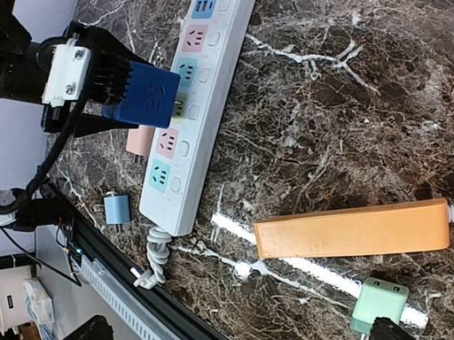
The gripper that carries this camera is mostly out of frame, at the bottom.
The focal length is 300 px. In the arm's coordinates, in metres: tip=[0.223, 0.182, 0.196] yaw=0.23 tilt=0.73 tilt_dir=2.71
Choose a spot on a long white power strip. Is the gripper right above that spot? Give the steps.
Long white power strip: pixel (212, 34)
Where the gripper would land: (352, 252)
Offset right in the image ≈ -0.149 m
Offset up in the image ≈ 0.210 m
Image right, in the arm's axes = (cos(yaw), sin(yaw)) = (cos(0.23), sin(0.23)) = (0.974, 0.228)
Image up, in the arm's axes = (-sin(yaw), cos(yaw)) = (-0.228, 0.974)
Move = offset right × image right + offset up × image up = -0.149 × (0.974, 0.228) + 0.210 × (-0.228, 0.974) = (-0.193, 0.171) m
New position = tip + move = (0.223, 0.182) + (-0.193, 0.171) = (0.030, 0.353) m
Length of the move = √((-0.193)² + 0.171²) = 0.258 m
Lined up (within 0.02 m)? 0.258 ≥ 0.02, so no
